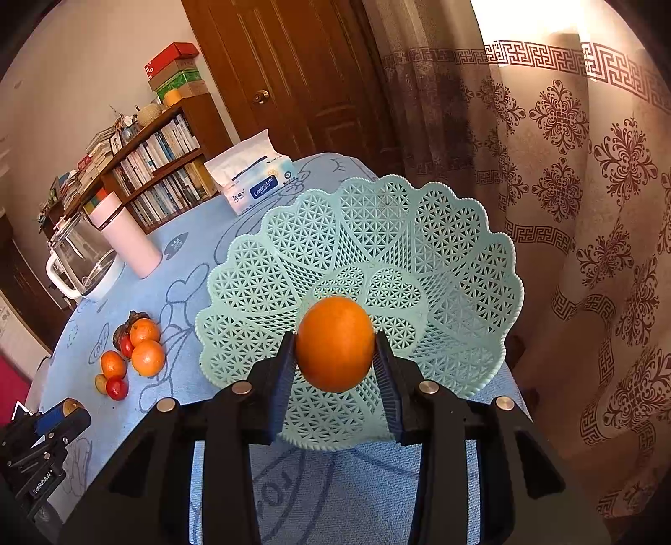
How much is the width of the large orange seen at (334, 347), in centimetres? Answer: 3.5
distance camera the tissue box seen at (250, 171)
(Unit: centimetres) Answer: 38.5
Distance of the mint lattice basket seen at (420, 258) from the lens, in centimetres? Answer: 20.3
